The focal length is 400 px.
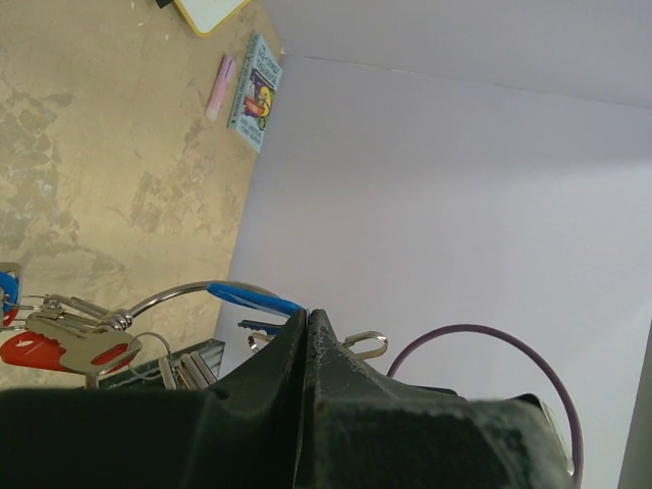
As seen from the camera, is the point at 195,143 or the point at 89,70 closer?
the point at 89,70

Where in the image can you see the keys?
[61,349]

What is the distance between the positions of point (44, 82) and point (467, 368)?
888 millimetres

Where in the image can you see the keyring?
(188, 291)

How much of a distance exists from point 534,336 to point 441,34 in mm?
669

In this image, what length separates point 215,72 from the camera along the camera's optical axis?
0.666m

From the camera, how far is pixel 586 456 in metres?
0.839

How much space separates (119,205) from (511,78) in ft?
2.764

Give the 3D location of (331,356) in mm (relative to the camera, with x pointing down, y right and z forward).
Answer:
(25, 0, 93)

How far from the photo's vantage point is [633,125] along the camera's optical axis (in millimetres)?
862

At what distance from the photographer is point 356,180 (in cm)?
95.1

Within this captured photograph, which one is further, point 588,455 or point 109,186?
point 588,455

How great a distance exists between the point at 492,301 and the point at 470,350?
0.405 feet

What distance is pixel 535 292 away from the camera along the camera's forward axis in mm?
878

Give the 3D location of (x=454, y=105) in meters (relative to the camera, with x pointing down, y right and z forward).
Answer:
(-0.337, 0.292, 0.931)

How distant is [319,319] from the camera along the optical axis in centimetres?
12.4

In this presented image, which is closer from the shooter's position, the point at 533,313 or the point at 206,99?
the point at 206,99

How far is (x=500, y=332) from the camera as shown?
0.883 metres

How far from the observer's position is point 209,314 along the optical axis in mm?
863
